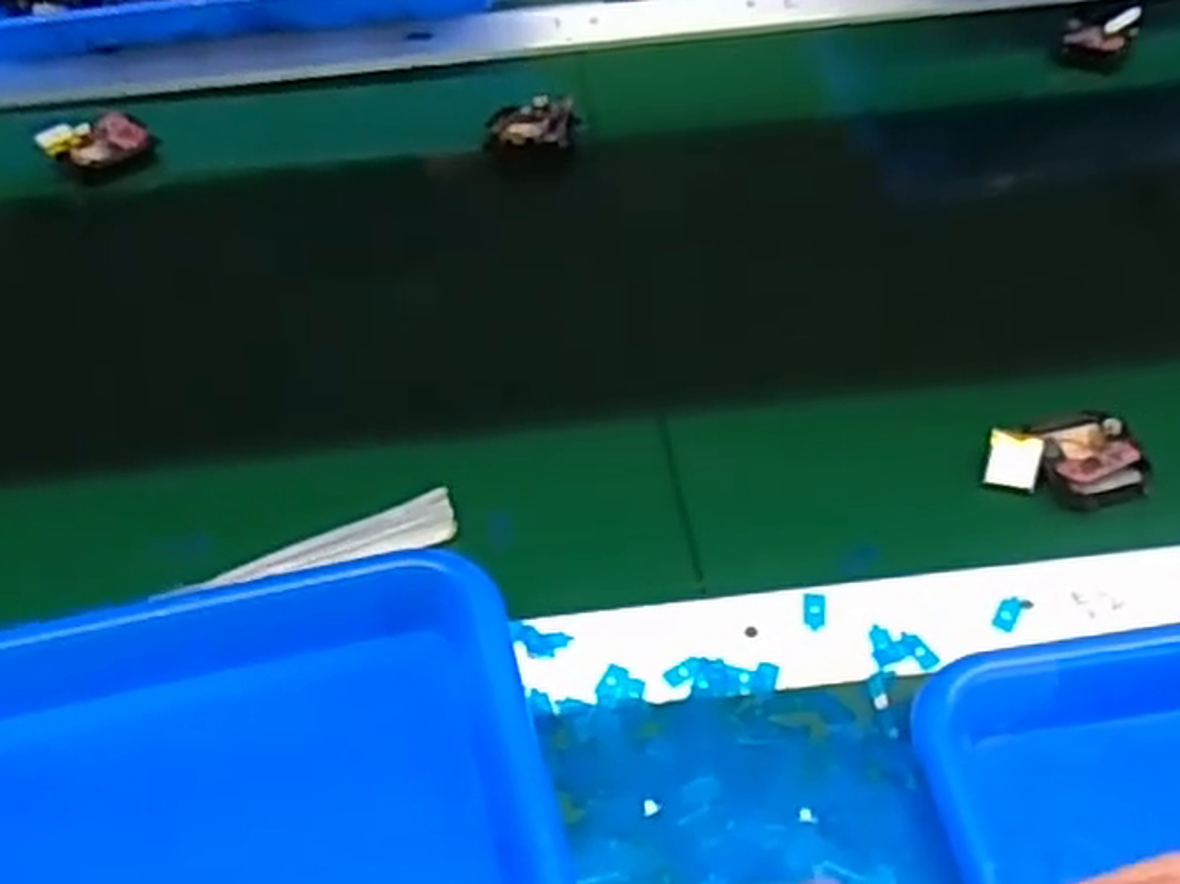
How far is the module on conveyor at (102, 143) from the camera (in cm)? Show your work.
Opposite edges: (46, 157), (151, 131)
True size ≈ 5.6 cm
Size in pixels = √((151 - 46)² + (157 - 131)²) = 108 px
Focal length ≈ 1200 px
Depth = focal length × true size / size in pixels = 1200 × 5.6 / 108 = 62.2 cm
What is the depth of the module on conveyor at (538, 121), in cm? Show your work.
Opposite edges: (487, 124), (580, 124)
True size ≈ 4.8 cm
Size in pixels = 580 - 487 = 93 px
Depth = focal length × true size / size in pixels = 1200 × 4.8 / 93 = 61.9 cm
